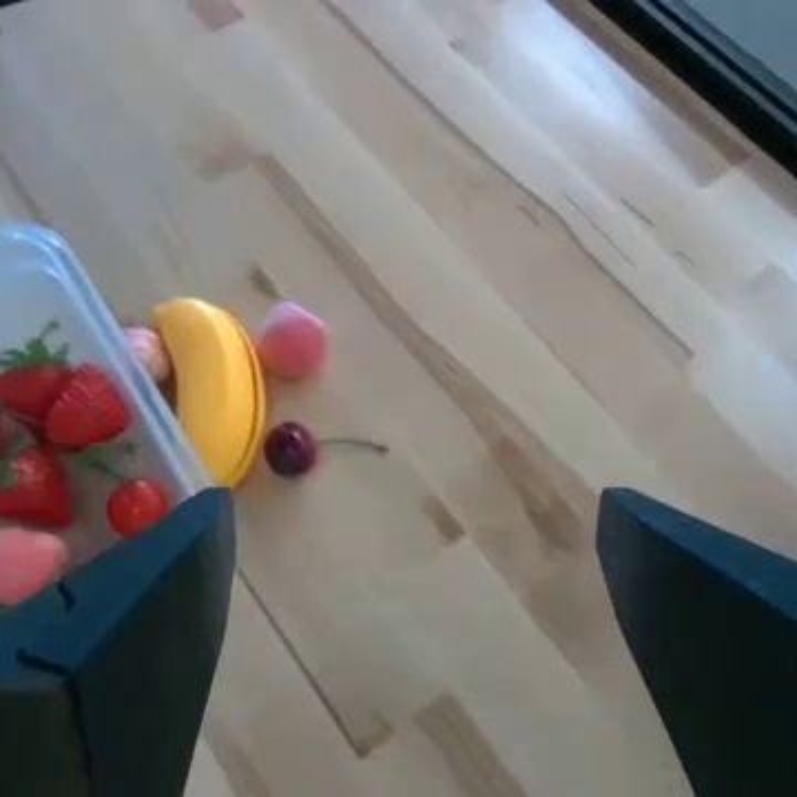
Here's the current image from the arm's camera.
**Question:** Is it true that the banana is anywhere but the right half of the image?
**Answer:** yes

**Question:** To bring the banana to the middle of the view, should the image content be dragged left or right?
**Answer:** right

